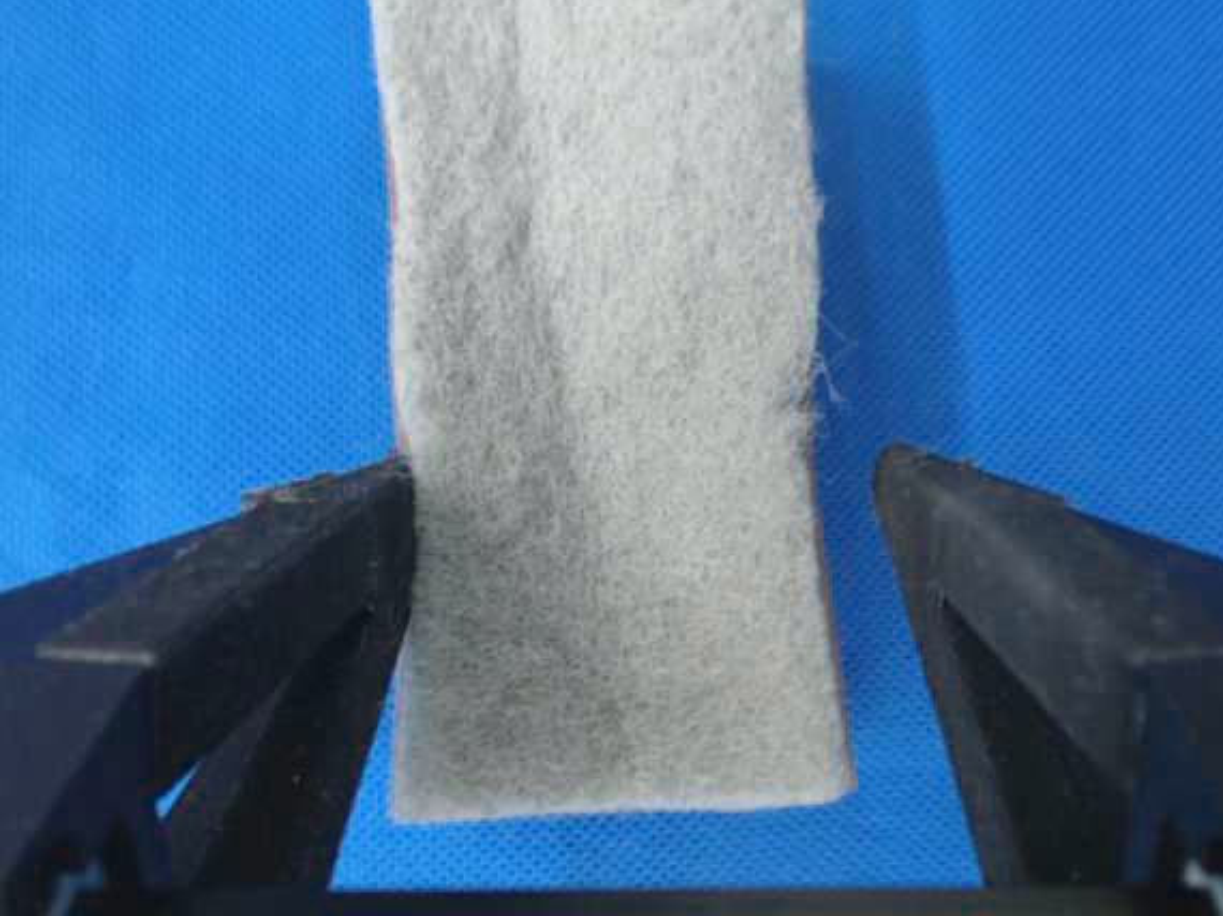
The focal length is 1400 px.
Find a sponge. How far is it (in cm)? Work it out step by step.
Position in the image: (608, 277)
Opposite edges: (395, 388), (809, 377)
Size in the image = √((809 − 395)² + (388 − 377)²) = 414 px
Actual size ≈ 4.9 cm
Distance = focal length × actual size ÷ size in the image = 1400 × 4.9 ÷ 414 = 16.6 cm
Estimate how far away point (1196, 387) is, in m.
0.20
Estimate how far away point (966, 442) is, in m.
0.20
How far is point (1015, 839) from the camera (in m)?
0.12
